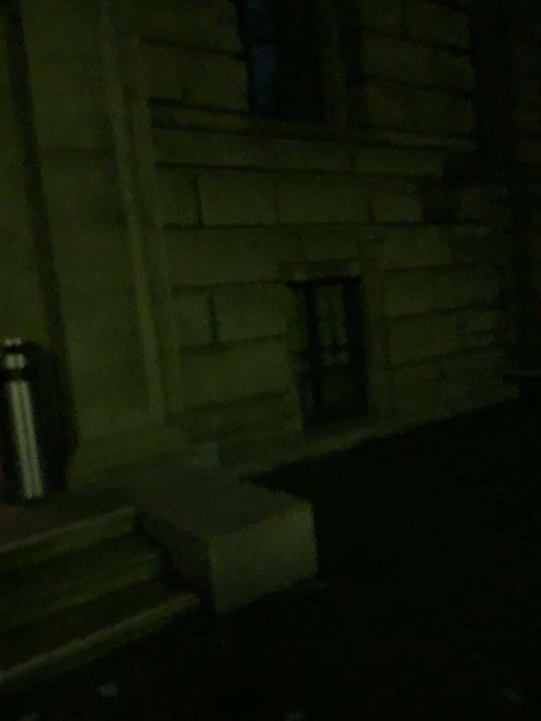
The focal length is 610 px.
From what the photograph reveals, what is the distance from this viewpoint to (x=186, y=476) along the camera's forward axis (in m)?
4.03

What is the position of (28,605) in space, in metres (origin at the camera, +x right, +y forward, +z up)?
(-1.17, 2.96, -1.22)

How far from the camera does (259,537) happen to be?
3.19m

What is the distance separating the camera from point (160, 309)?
16.4 feet

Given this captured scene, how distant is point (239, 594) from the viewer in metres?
3.12

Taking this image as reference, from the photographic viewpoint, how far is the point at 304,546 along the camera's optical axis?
3383 mm

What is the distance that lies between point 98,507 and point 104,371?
1.08 meters

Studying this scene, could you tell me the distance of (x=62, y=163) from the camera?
13.8 feet

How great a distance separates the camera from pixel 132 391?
460 centimetres

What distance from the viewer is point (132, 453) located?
14.8ft

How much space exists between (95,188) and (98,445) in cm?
182

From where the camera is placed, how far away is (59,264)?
4.21 meters

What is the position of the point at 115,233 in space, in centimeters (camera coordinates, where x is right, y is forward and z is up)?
(-112, 444, 86)

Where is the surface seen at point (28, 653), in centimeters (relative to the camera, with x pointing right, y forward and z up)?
(-108, 273, -134)
